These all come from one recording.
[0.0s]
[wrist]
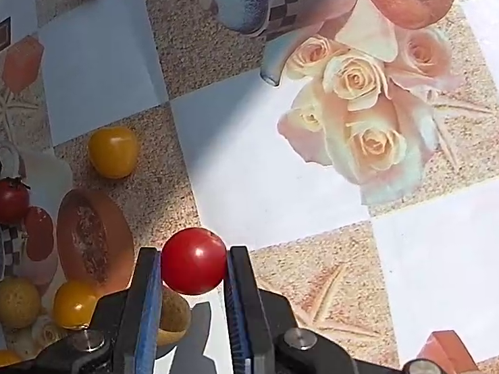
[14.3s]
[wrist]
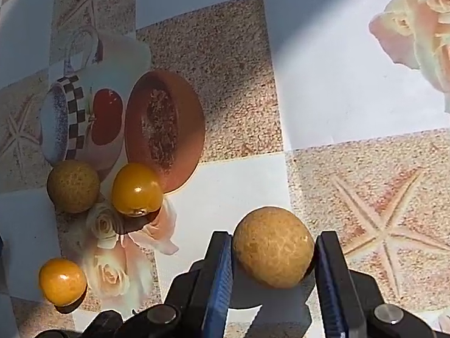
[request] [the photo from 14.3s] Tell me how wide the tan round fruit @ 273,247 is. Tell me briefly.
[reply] I'd put it at 2.5 centimeters.
